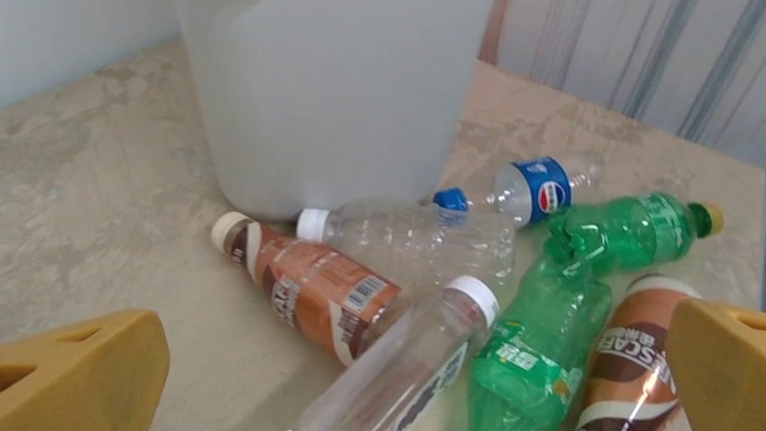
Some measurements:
If you index the photo as a matrix with rows counted from the top, does the green plastic bottle @ (525, 372) sit in a later row than the squarish bottle @ (419, 245)?
Answer: Yes.
If your eyes travel down the frame, which of the squarish bottle @ (419, 245) or the green plastic bottle @ (525, 372) is the final one they meet?
Answer: The green plastic bottle.
